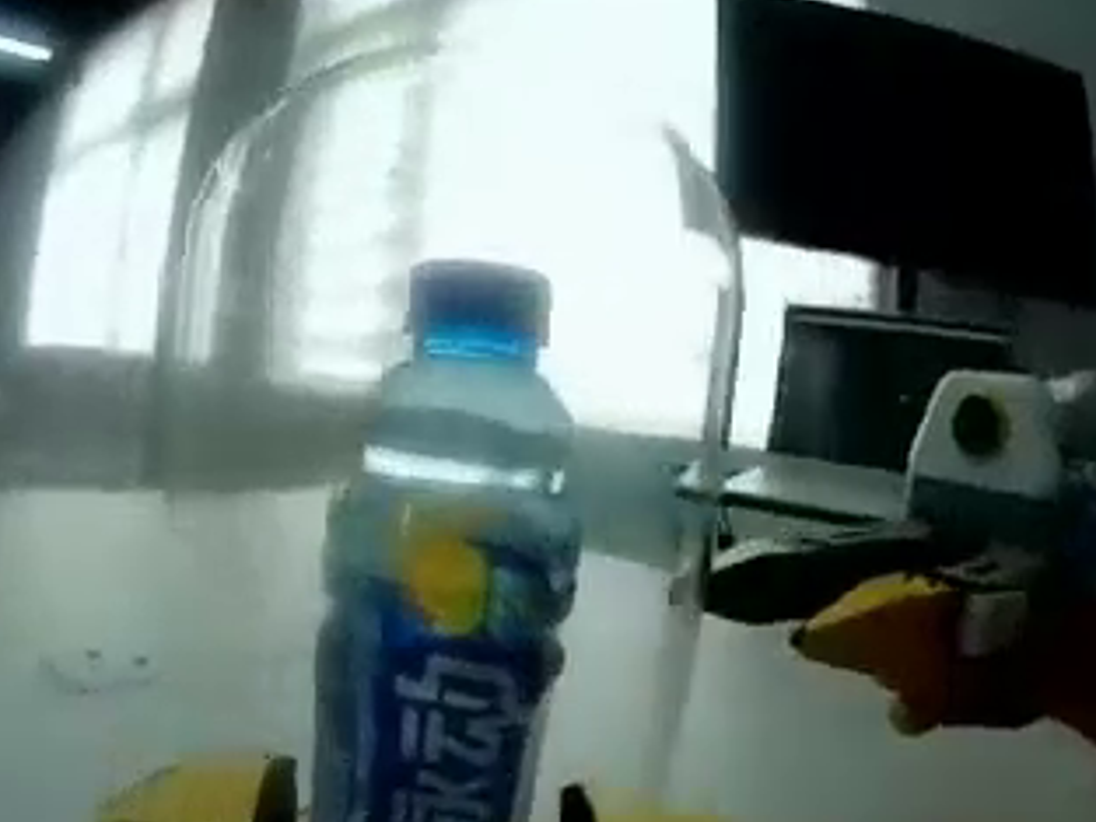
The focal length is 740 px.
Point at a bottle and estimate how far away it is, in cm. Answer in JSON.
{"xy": [449, 557], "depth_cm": 17.3}
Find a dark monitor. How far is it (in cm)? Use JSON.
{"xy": [901, 145], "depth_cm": 81.4}
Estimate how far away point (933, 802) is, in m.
0.327
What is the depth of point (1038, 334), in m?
0.885
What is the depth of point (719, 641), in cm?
65.7
